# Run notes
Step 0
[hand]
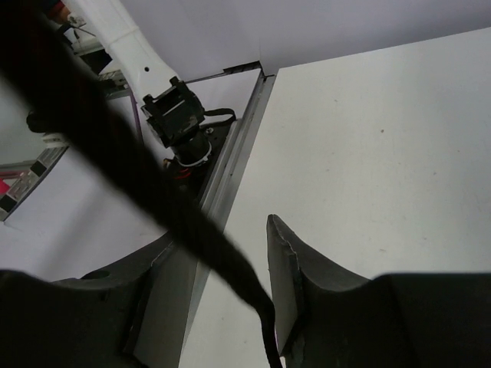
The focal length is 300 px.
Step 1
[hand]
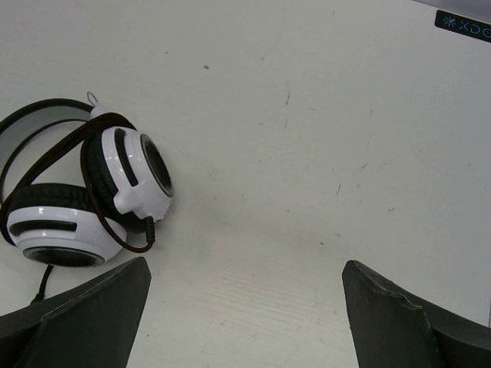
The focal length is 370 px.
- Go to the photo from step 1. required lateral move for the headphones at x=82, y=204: left
